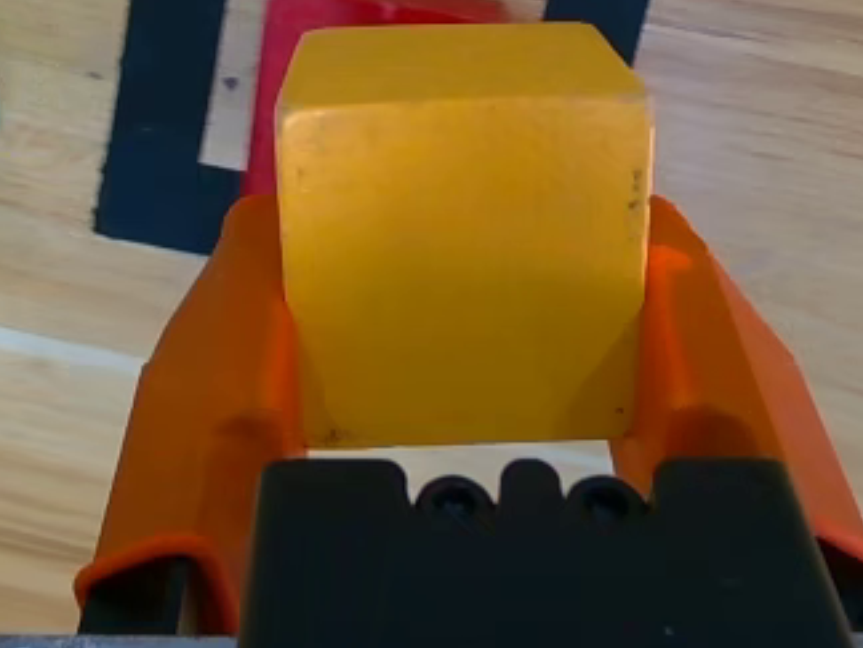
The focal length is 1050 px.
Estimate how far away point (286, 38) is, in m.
0.206
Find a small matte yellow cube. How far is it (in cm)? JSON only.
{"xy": [467, 166], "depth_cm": 10.7}
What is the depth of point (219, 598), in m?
0.090
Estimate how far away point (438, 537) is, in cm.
7.5
